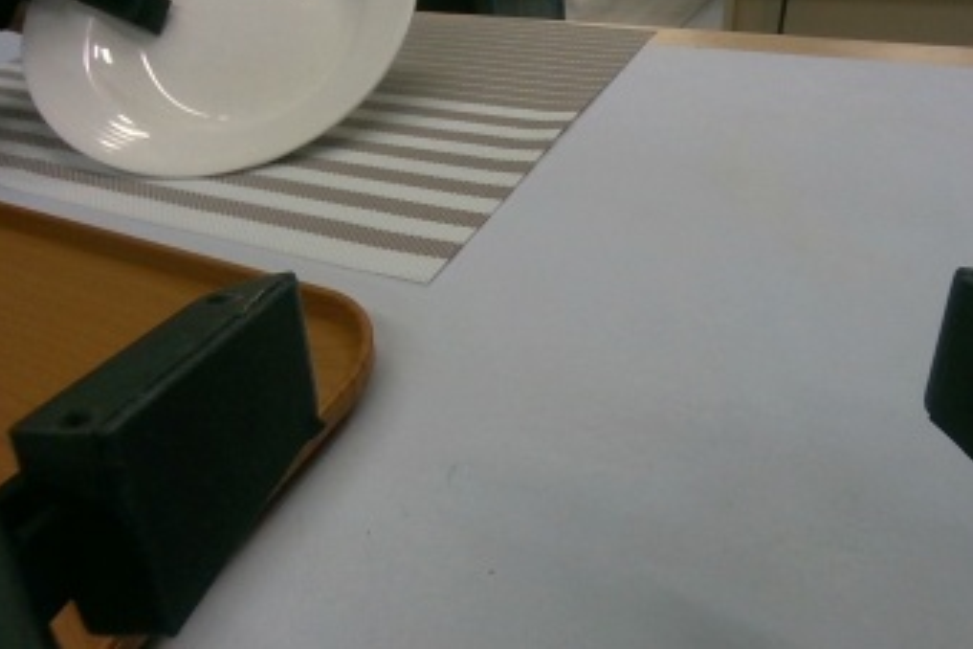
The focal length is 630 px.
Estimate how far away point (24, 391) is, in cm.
19.1
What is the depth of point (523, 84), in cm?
36.9
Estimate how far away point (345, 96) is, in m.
0.318
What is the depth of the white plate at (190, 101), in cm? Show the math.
True size ~ 18.7 cm
Edge pixels: (24, 67), (386, 67)
Size in the image = 386 - 24 = 362 px
Depth = focal length * true size / size in the image = 630 * 18.7 / 362 = 32.5 cm
